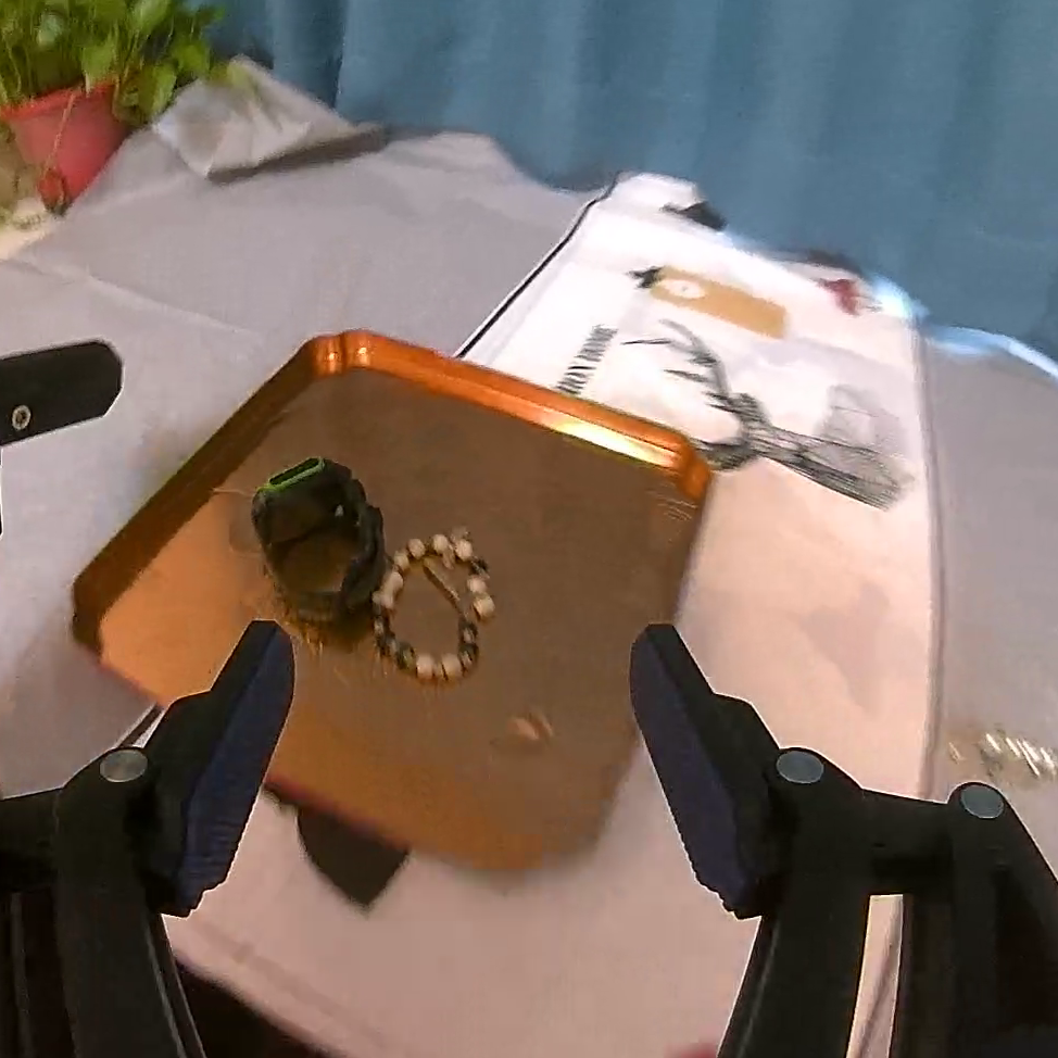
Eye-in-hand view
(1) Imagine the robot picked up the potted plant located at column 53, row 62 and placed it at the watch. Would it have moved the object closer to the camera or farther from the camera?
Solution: Closer
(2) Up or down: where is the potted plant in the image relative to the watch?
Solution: Up
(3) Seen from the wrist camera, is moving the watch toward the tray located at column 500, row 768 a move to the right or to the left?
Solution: Right
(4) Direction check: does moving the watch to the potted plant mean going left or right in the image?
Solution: Left
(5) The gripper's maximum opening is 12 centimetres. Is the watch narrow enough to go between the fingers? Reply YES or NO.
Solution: YES
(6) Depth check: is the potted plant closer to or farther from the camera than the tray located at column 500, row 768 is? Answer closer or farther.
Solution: Farther
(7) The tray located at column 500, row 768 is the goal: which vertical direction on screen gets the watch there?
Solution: Down
